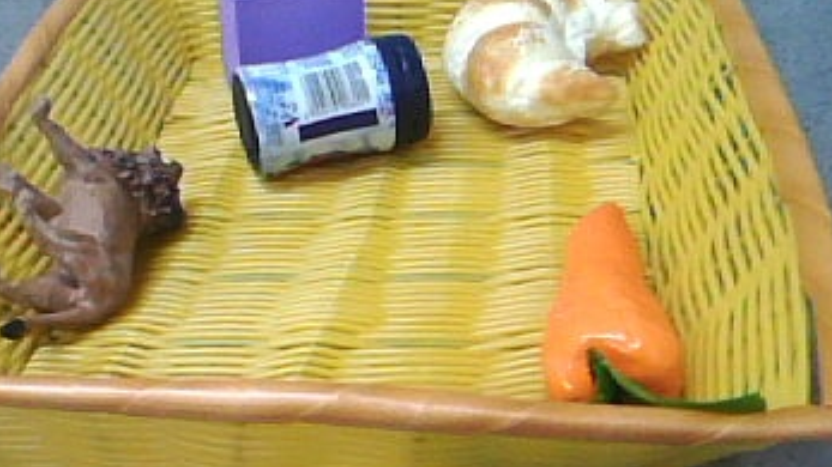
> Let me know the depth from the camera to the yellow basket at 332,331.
About 41.1 cm.
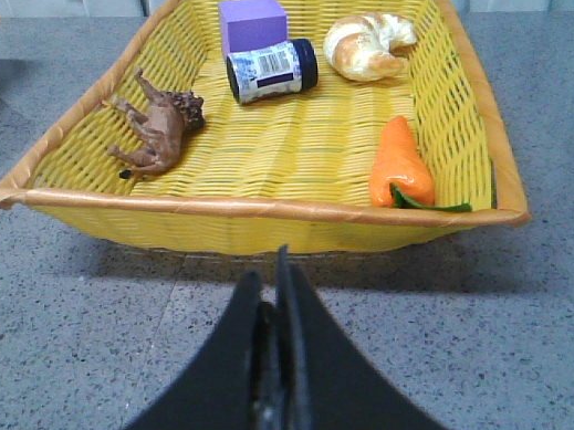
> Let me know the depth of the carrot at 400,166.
About 34.5 cm.
